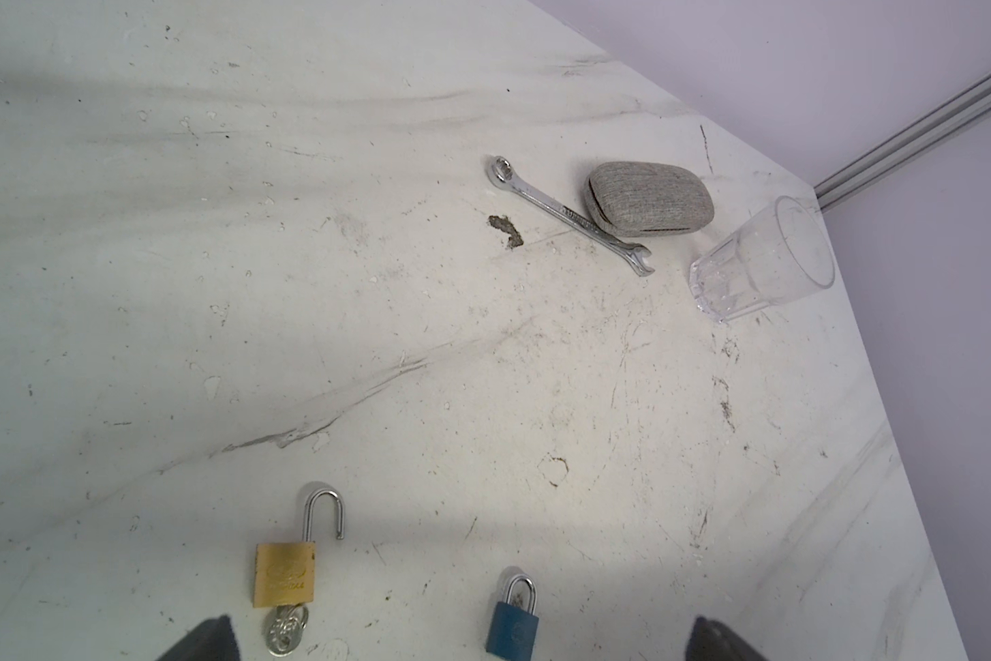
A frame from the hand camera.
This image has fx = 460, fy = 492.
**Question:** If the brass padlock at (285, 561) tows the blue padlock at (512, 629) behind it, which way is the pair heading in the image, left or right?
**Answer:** Left.

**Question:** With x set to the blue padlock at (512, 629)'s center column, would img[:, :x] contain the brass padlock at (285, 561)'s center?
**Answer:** Yes.

